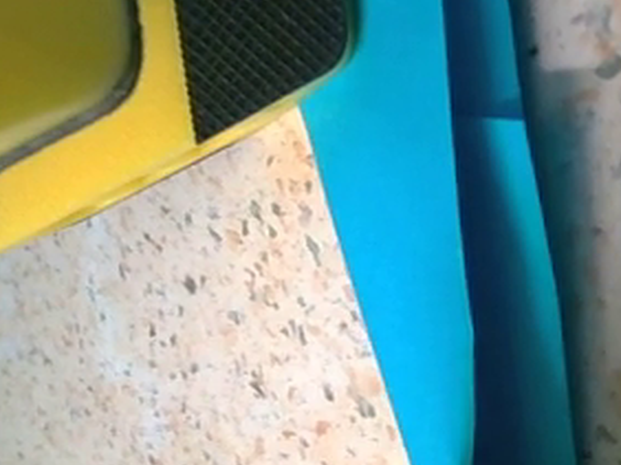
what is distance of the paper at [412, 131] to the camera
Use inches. 3.6 in
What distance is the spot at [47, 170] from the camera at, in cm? 11.1 cm
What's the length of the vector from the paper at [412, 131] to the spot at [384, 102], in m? 0.005 m
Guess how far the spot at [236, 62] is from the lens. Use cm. 9.5 cm
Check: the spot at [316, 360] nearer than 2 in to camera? nope
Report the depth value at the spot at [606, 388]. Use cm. 8.1 cm
